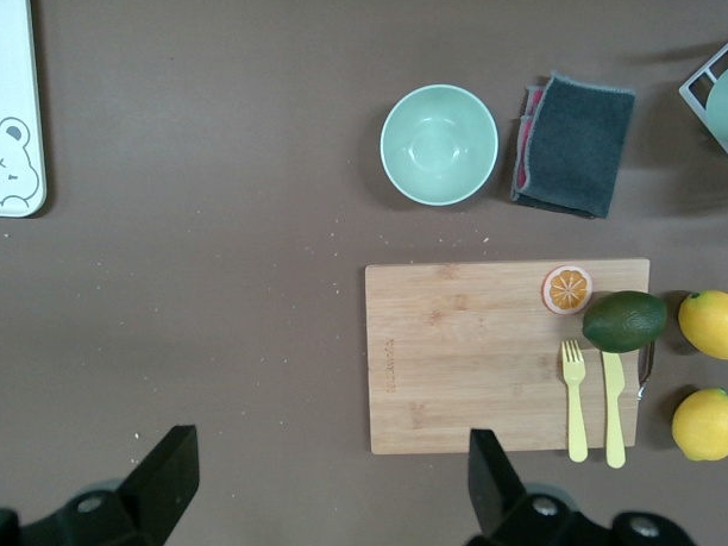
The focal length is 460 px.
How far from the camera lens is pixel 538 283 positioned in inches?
20.79

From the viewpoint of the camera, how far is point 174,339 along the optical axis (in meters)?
0.57

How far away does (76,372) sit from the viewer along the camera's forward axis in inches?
22.76

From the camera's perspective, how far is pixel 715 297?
0.50 m

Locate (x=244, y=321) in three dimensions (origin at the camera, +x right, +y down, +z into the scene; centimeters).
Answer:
(-14.5, 5.9, 56.0)

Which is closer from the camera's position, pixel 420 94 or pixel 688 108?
pixel 420 94

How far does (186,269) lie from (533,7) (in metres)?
0.49

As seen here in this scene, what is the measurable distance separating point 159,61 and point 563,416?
627 mm

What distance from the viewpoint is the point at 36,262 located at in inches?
21.78

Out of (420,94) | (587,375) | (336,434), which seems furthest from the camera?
(336,434)

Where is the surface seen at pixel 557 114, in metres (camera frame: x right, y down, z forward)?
(0.207, -0.170, 0.488)

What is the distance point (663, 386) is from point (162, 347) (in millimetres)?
622

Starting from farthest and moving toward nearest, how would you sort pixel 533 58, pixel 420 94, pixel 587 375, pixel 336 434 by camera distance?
pixel 336 434
pixel 587 375
pixel 533 58
pixel 420 94

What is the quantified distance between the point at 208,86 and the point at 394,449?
481mm

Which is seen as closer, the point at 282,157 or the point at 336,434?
the point at 282,157

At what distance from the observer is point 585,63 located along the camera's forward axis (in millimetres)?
498

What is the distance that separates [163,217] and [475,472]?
0.50 metres

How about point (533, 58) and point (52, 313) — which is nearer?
point (533, 58)

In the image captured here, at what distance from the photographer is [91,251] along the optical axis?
55.0 cm

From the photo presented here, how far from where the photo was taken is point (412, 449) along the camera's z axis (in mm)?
571

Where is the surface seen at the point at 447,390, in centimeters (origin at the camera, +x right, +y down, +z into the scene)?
(10.1, 14.2, 55.5)

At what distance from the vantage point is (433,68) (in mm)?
503

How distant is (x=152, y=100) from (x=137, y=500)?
508 millimetres
